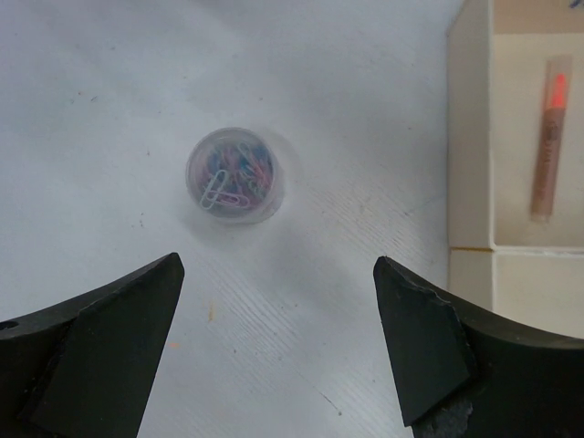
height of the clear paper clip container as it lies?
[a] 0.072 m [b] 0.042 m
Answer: [b]
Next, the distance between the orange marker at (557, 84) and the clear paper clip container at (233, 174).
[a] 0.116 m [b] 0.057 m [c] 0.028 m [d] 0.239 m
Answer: [d]
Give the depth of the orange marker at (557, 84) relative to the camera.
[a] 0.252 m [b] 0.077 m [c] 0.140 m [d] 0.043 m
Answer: [a]
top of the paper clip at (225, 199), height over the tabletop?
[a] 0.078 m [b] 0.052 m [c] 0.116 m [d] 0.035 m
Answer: [d]
